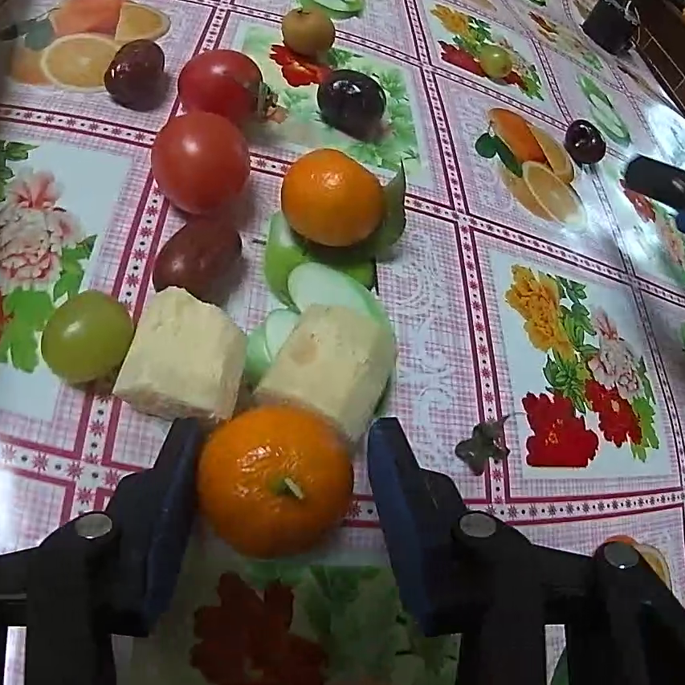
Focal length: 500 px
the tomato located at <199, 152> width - 1.2 inches.
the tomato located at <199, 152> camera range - 5.7 inches.
